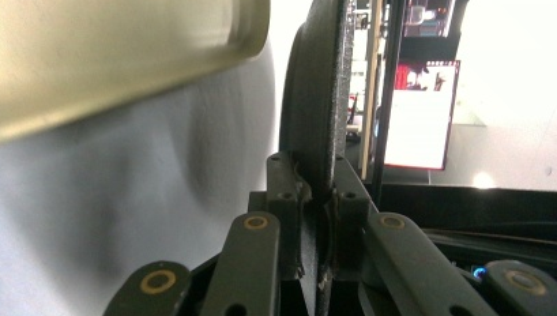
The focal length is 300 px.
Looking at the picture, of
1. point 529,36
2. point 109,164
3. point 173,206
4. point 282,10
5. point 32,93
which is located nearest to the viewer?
point 32,93

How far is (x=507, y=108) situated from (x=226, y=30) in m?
3.18

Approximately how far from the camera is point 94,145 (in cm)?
9.3

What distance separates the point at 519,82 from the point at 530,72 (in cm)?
10.0

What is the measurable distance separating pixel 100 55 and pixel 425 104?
79.34 inches

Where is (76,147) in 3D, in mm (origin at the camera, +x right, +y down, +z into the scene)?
(-60, -3, 87)

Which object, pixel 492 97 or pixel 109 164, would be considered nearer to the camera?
pixel 109 164

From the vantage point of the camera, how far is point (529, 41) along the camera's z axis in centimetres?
241.1

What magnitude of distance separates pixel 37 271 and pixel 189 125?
8.1 cm

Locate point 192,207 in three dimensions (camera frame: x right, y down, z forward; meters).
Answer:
(-0.045, 0.026, 0.154)

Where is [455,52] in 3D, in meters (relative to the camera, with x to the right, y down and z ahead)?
(1.056, -0.630, 1.754)

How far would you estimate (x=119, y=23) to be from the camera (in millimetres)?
95

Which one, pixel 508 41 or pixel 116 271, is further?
pixel 508 41

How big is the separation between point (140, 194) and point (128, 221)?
0.01m

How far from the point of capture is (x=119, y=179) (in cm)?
10.5

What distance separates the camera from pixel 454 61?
1746 millimetres

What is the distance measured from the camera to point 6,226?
0.238ft

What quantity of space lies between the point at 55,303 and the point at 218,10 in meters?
0.14

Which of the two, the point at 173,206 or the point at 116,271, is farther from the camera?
the point at 173,206

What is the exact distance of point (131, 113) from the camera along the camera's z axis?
106 millimetres

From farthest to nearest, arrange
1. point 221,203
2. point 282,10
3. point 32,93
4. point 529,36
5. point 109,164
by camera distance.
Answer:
point 529,36 → point 282,10 → point 221,203 → point 109,164 → point 32,93

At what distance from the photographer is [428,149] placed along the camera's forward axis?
190.3 cm

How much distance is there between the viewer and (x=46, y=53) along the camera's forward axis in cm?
7.6
